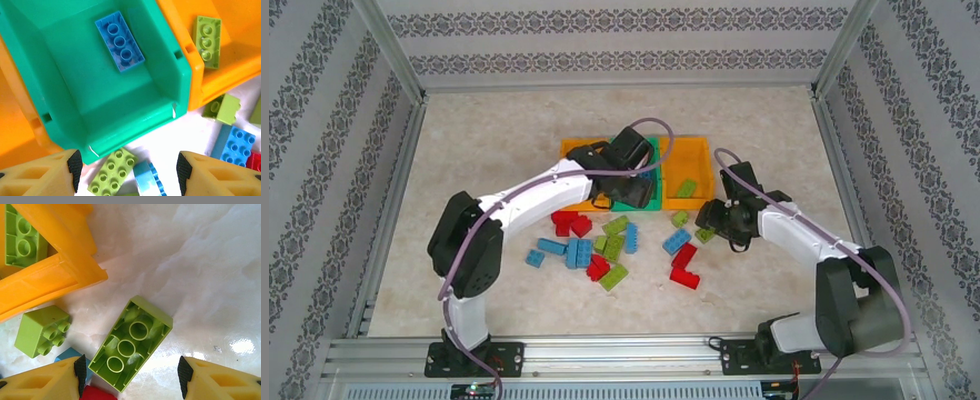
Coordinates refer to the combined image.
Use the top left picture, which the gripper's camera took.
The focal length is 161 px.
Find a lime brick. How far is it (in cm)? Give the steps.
Pixel: (112, 171)
Edge pixels: (101, 166), (123, 181)
Size in pixels = sqrt((123 - 101)^2 + (181 - 166)^2) = 27 px
Actual size ≈ 3.2 cm
Distance = focal length * actual size / size in pixels = 161 * 3.2 / 27 = 19.1 cm
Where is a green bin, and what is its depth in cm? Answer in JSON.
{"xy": [163, 102], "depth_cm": 16.5}
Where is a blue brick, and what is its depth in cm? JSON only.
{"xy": [148, 185], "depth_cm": 17.1}
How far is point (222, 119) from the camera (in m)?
0.177
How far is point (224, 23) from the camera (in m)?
0.211
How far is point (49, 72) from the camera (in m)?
0.157
